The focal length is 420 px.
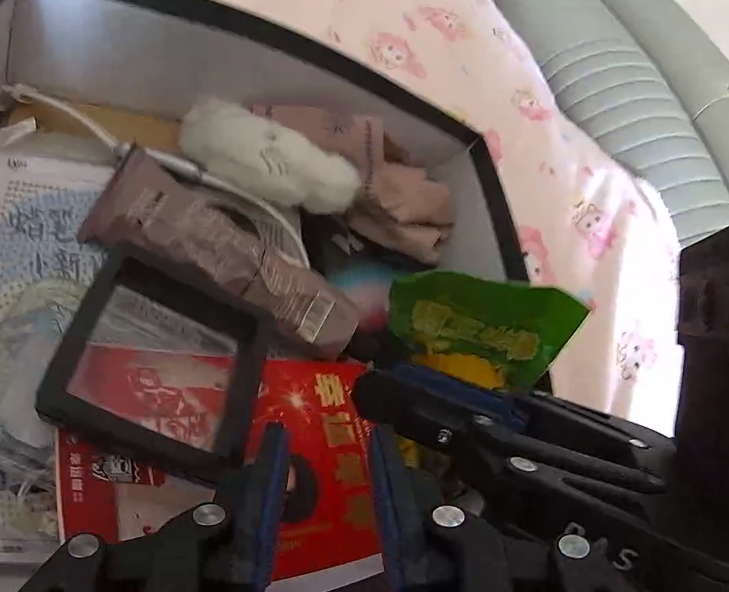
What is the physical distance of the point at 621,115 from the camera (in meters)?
0.696

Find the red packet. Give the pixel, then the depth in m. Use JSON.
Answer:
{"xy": [322, 486], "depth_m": 0.153}

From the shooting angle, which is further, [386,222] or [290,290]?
[386,222]

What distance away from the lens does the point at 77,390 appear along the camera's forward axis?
0.362ft

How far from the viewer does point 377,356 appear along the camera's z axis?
0.228m

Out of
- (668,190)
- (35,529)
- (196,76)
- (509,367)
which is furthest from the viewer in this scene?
(668,190)

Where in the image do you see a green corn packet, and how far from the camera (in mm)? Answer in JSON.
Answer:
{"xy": [478, 329], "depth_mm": 229}

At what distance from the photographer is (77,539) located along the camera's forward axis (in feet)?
0.182

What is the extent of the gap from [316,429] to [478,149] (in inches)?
8.65

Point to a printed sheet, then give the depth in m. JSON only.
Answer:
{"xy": [36, 241], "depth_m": 0.131}

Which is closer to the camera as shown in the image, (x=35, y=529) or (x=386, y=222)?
(x=35, y=529)

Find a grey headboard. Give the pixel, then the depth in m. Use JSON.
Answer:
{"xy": [635, 91], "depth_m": 0.681}

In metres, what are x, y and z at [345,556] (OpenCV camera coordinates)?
(-0.006, 0.102, 0.143)

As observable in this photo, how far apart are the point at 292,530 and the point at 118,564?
3.54 inches

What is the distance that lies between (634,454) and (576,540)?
0.082 metres

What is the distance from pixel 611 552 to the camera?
0.222ft

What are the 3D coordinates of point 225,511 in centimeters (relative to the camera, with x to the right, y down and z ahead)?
(-2.7, 4.2, 7.2)

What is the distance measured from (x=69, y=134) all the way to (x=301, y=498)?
196 mm

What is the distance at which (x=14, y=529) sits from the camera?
0.297 feet

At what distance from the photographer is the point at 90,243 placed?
0.481 ft

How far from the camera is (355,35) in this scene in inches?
15.98
